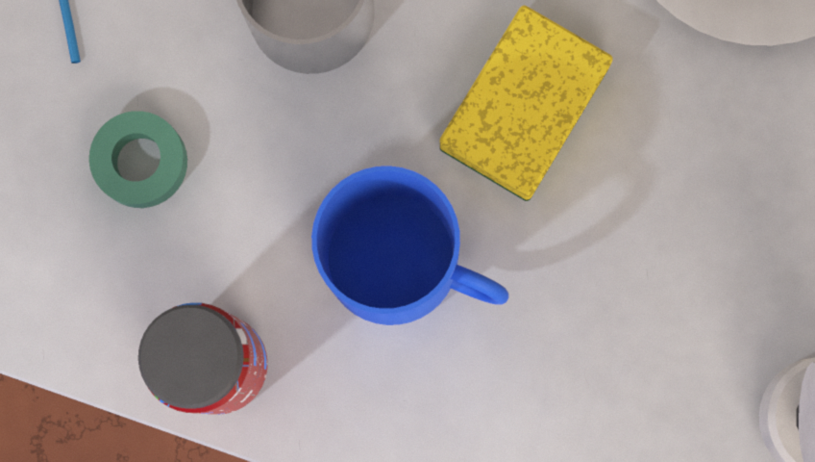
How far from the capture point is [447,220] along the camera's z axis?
966 millimetres

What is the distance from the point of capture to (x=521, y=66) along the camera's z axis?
1.000m

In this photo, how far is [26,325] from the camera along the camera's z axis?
3.325ft

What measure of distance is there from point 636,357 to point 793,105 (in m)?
0.197

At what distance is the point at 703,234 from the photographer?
3.321 feet

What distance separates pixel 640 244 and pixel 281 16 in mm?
282

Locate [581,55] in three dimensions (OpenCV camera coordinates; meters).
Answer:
(0.113, -0.114, 1.000)

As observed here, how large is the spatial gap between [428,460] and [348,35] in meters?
0.277

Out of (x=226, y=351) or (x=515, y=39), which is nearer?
(x=226, y=351)

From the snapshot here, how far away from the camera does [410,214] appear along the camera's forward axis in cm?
101.4

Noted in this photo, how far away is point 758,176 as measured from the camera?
1016 millimetres

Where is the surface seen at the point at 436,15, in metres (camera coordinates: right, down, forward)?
(0.020, -0.144, 1.034)

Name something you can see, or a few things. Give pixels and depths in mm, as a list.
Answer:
- jar (202,360): 885 mm
- sponge (525,103): 997 mm

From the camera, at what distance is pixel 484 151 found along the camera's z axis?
0.994 meters

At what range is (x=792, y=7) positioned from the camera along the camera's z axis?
3.344ft

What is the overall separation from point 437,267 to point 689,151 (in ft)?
0.600
